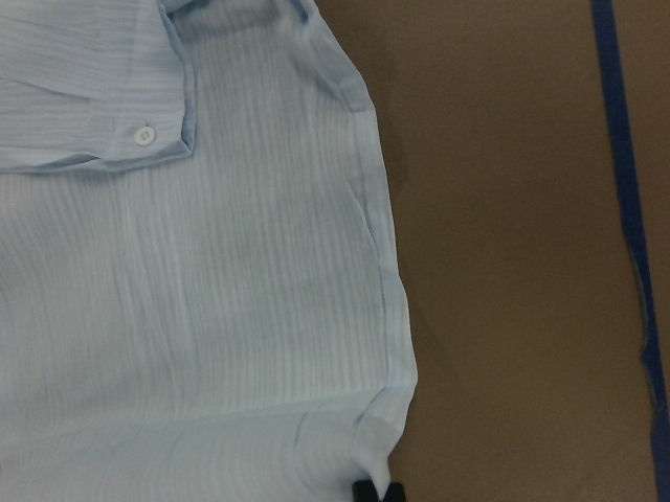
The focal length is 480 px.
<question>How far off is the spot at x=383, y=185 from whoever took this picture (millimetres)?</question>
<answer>Roughly 258 millimetres.</answer>
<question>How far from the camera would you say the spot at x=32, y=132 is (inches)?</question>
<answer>Roughly 11.8 inches from the viewpoint.</answer>
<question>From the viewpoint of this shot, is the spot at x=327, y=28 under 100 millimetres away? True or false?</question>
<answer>false</answer>
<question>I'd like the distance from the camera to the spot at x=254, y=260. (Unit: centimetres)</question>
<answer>Around 27.9 centimetres.</answer>
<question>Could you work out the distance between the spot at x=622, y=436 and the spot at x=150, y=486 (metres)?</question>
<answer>Around 0.233 metres.</answer>
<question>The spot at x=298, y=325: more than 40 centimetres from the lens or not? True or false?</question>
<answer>false</answer>
